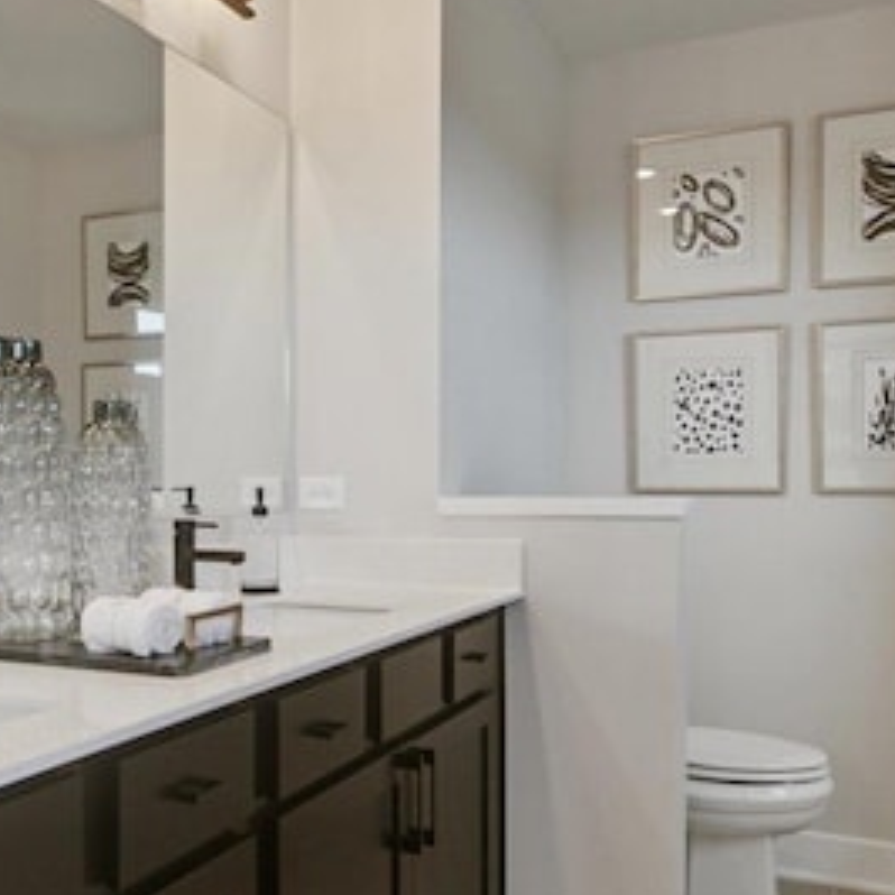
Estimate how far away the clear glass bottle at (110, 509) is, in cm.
179.9
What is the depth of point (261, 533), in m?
2.28
